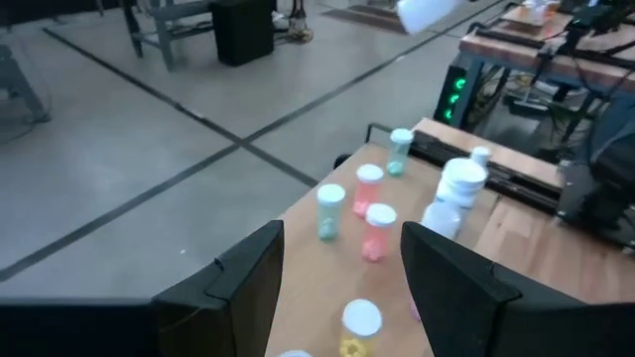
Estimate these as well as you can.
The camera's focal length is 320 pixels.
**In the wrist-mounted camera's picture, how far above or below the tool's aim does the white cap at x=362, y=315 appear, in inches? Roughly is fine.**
down 4

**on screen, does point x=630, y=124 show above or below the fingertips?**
above

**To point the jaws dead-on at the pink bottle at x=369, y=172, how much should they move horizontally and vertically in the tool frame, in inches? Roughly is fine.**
right 2, then down 2

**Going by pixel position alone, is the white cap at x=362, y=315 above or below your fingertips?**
below

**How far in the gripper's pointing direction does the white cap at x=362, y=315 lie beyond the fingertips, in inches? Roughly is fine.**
3

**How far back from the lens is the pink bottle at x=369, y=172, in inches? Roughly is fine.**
14

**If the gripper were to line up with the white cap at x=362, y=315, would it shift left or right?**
right

